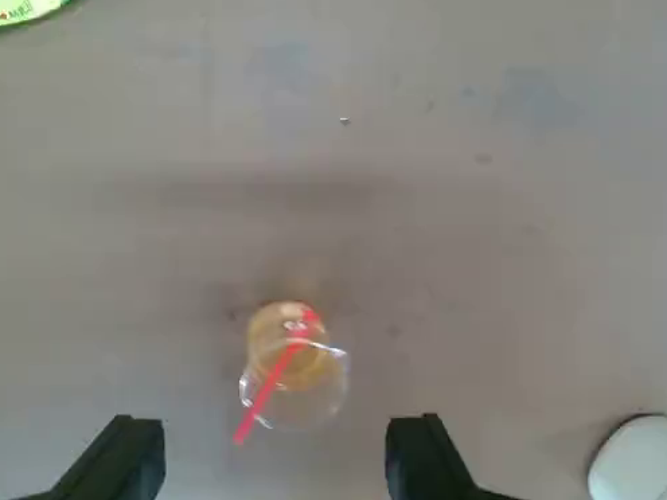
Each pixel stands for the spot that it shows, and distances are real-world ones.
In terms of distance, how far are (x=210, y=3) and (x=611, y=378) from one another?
0.513m

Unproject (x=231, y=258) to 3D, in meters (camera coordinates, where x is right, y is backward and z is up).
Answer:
(-0.088, -0.447, -0.008)

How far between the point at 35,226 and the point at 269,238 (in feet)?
0.633

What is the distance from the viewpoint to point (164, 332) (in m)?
0.456

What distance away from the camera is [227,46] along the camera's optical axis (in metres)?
0.404

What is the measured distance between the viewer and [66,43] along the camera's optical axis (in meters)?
0.387

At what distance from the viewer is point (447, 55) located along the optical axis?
0.430 m

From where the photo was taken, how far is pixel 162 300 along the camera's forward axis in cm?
44.8

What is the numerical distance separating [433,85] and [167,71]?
0.702 feet

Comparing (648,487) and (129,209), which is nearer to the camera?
(129,209)

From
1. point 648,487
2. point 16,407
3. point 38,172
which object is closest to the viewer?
point 38,172

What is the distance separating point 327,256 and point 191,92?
0.176 m

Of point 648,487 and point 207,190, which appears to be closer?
point 207,190

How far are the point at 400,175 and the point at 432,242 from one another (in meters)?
0.068

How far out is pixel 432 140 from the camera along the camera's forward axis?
1.463 ft

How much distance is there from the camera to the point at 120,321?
0.448 metres

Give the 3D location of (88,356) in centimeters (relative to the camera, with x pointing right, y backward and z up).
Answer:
(-21.9, -45.2, -9.5)

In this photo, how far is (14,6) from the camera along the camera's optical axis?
34.9cm

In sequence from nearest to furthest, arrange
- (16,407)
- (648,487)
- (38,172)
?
1. (38,172)
2. (16,407)
3. (648,487)

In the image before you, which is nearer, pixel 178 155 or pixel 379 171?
pixel 178 155

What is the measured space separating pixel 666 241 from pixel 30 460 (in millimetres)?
636

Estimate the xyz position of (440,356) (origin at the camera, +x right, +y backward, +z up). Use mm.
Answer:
(102, -501, -103)

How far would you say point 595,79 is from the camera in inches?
17.83
